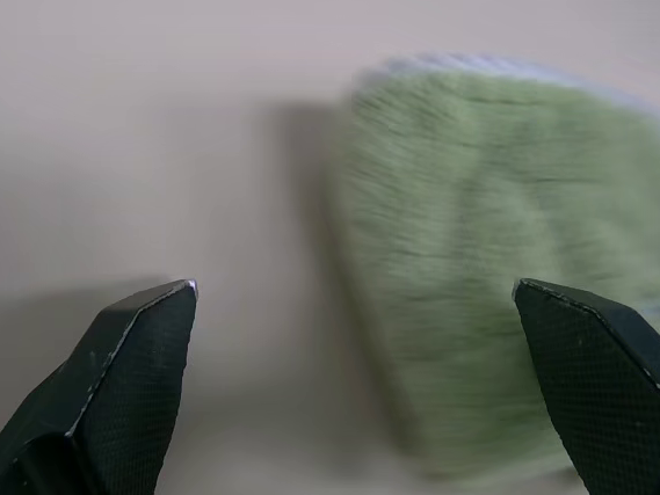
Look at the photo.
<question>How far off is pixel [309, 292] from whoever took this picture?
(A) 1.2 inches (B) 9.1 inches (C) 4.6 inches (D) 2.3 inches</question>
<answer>C</answer>
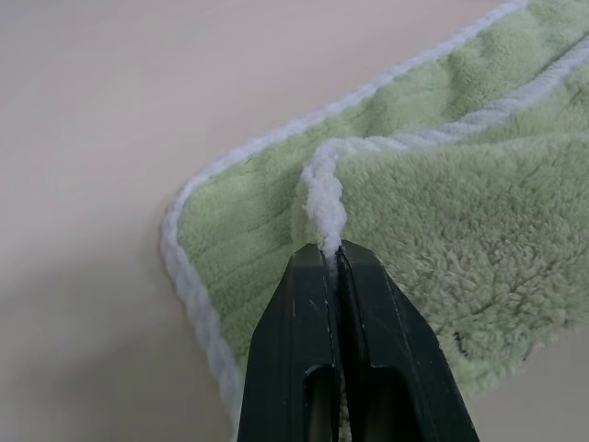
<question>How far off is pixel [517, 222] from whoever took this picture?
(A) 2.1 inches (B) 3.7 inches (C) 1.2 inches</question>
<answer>B</answer>
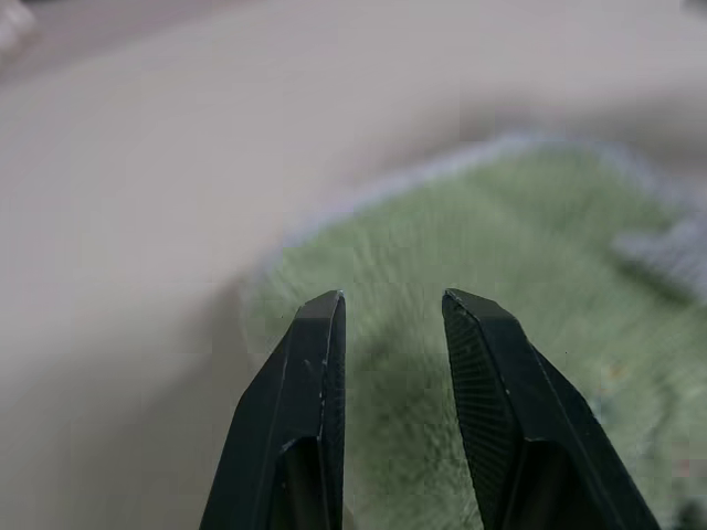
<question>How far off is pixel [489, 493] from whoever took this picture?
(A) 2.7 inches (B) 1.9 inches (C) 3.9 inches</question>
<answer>A</answer>
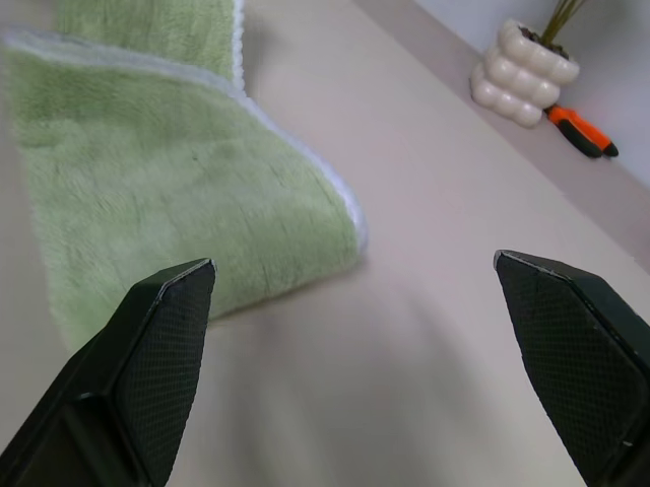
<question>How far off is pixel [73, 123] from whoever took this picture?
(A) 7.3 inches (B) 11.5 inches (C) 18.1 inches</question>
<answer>A</answer>
